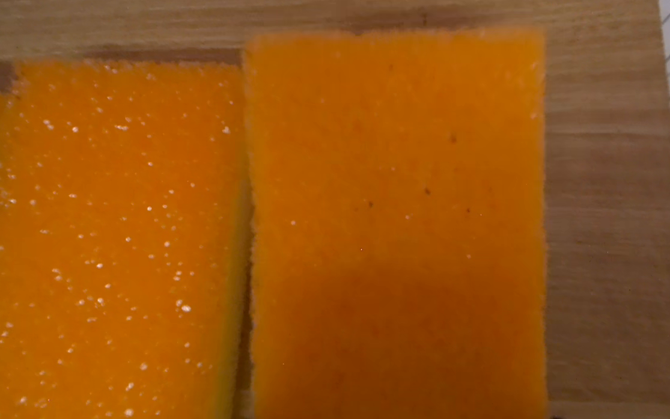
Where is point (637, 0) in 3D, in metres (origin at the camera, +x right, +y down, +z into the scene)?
(0.104, -0.067, 0.125)

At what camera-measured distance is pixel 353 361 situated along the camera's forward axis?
8.5cm

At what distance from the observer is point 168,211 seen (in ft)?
0.375

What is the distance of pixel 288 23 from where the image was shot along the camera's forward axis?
146 millimetres

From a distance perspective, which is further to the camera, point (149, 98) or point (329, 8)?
point (329, 8)

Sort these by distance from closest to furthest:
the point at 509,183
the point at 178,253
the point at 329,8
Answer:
1. the point at 509,183
2. the point at 178,253
3. the point at 329,8

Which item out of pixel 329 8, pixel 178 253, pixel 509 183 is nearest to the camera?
pixel 509 183

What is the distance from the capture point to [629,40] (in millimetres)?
123

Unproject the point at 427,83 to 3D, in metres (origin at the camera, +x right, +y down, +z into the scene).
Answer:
(0.020, -0.025, 0.083)

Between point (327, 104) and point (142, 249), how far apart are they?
0.063m

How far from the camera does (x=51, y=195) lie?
120 mm

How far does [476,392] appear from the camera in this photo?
8.0 centimetres

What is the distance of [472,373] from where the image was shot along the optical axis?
0.080m

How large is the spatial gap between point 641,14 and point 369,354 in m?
0.139

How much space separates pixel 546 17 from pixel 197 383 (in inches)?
5.82

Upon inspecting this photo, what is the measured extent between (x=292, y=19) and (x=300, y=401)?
11.6 centimetres

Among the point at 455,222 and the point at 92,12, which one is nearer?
the point at 455,222

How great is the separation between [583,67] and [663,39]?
0.030m

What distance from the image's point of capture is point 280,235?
0.087 metres

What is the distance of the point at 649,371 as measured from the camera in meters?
0.103

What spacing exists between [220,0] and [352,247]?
0.111 m

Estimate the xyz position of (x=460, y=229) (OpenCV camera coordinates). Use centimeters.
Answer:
(2.6, 0.4, 8.1)
